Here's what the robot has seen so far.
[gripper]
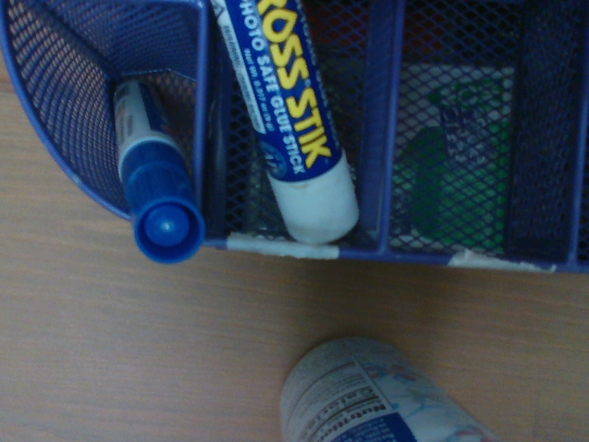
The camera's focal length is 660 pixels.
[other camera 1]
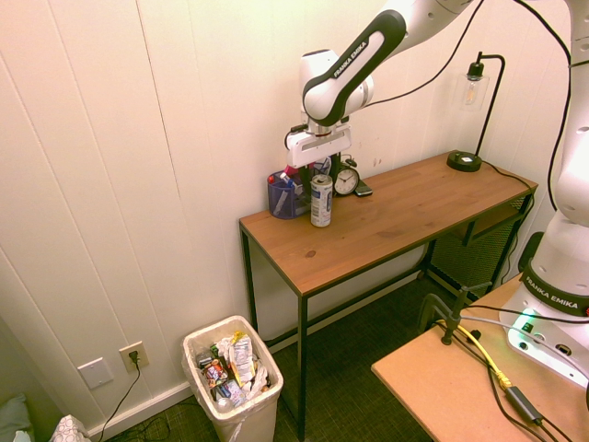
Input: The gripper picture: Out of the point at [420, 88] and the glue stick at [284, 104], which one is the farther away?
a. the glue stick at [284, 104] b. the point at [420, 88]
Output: b
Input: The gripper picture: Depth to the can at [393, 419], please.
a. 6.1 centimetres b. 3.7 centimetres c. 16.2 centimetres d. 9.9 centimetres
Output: c
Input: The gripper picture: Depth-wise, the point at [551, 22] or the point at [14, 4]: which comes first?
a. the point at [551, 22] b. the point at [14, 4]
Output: b
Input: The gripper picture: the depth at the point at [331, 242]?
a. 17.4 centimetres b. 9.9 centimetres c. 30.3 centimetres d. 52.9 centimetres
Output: a
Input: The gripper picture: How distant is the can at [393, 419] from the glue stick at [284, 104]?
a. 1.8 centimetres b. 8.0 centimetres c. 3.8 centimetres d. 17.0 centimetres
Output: b
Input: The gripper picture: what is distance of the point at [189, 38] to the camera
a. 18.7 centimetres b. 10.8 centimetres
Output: a
